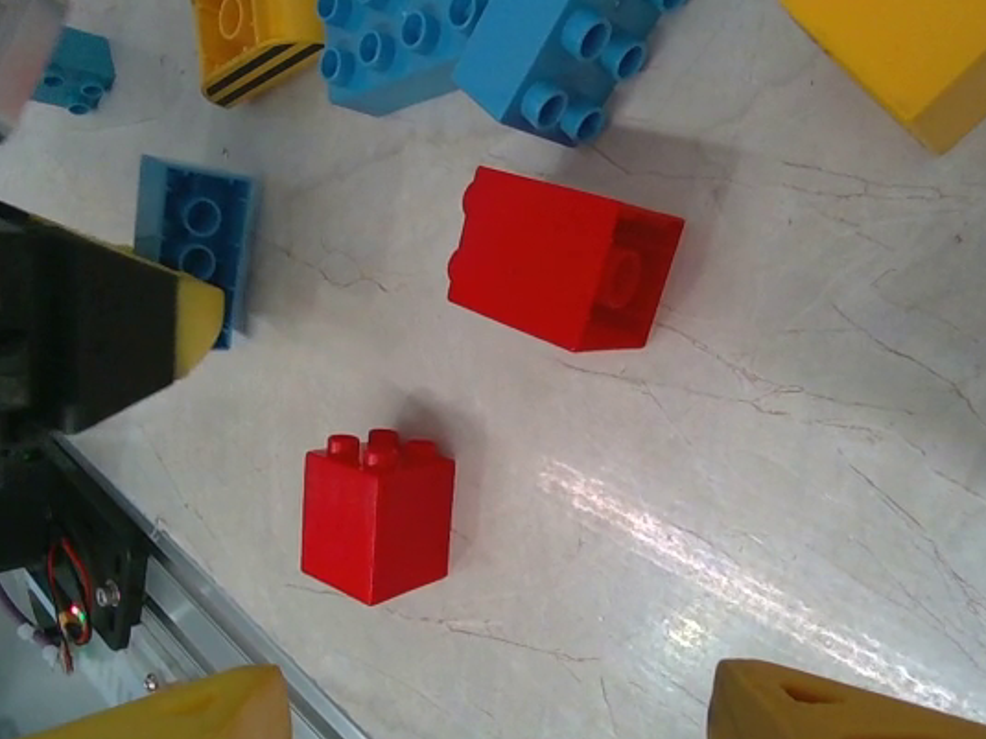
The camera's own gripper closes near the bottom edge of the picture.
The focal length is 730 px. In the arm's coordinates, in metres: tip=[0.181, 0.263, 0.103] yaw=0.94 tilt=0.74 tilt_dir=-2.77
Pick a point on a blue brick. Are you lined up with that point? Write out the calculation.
Blue brick: pixel (196, 214)
Spot straight below the gripper: (744, 551)
Error right in the picture ≈ -0.180 m
Error up in the picture ≈ 0.097 m
Picture right, in the arm's axes = (cos(yaw), sin(yaw)) = (cos(0.94), sin(0.94)) = (0.590, 0.808)
Picture up, in the arm's axes = (-sin(yaw), cos(yaw)) = (-0.808, 0.590)
Move = error right × picture right + error up × picture up = -0.180 × (0.590, 0.808) + 0.097 × (-0.808, 0.590) = (-0.185, -0.088) m
New position = tip + move = (0.181, 0.263) + (-0.185, -0.088) = (-0.004, 0.175) m
Length of the move = √((-0.185)² + (-0.088)²) = 0.205 m
Lined up (within 0.02 m)? 0.205 ≥ 0.02, so no
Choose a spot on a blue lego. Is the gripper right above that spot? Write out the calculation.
Blue lego: pixel (78, 78)
Spot straight below the gripper: (744, 551)
Error right in the picture ≈ -0.286 m
Error up in the picture ≈ 0.173 m
Picture right, in the arm's axes = (cos(yaw), sin(yaw)) = (cos(0.94), sin(0.94)) = (0.590, 0.808)
Picture up, in the arm's axes = (-sin(yaw), cos(yaw)) = (-0.808, 0.590)
Move = error right × picture right + error up × picture up = -0.286 × (0.590, 0.808) + 0.173 × (-0.808, 0.590) = (-0.309, -0.129) m
New position = tip + move = (0.181, 0.263) + (-0.309, -0.129) = (-0.128, 0.134) m
Length of the move = √((-0.309)² + (-0.129)²) = 0.335 m
Lined up (within 0.02 m)? 0.335 ≥ 0.02, so no
